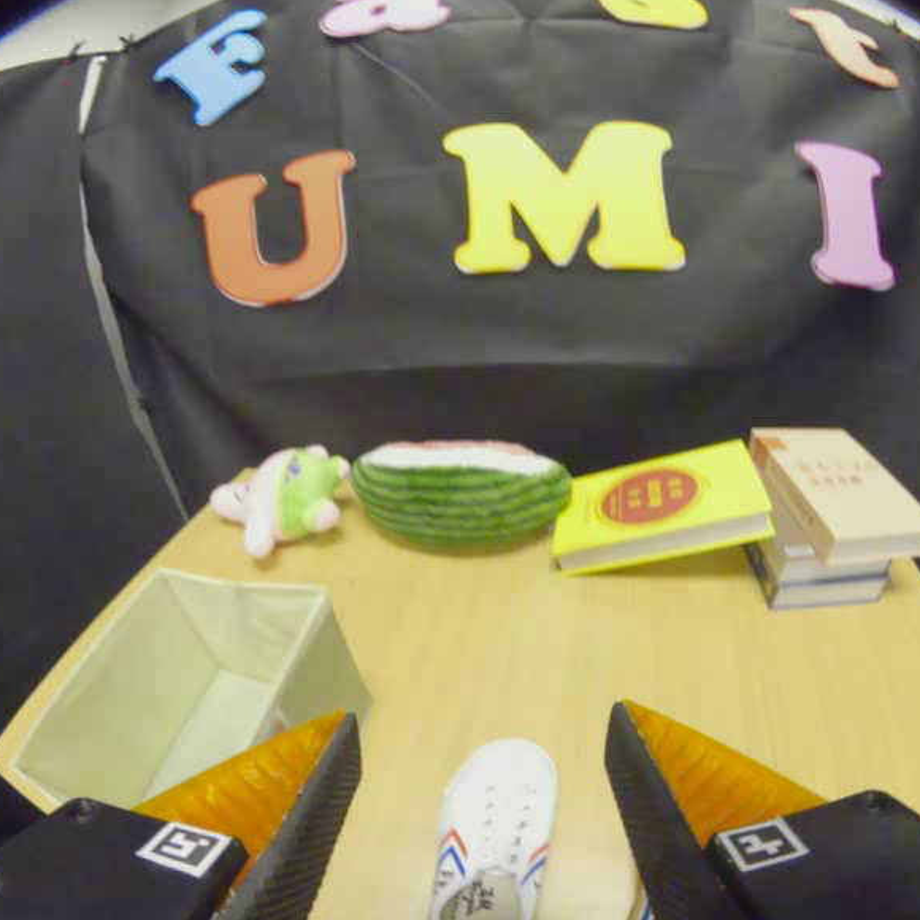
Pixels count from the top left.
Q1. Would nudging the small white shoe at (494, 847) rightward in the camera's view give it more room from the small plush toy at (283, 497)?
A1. Yes

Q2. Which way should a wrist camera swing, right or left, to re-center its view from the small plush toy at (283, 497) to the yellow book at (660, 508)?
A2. Right

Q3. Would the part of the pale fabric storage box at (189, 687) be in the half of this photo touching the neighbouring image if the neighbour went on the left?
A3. Yes

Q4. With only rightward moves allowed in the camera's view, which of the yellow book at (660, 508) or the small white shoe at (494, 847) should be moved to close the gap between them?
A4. The small white shoe

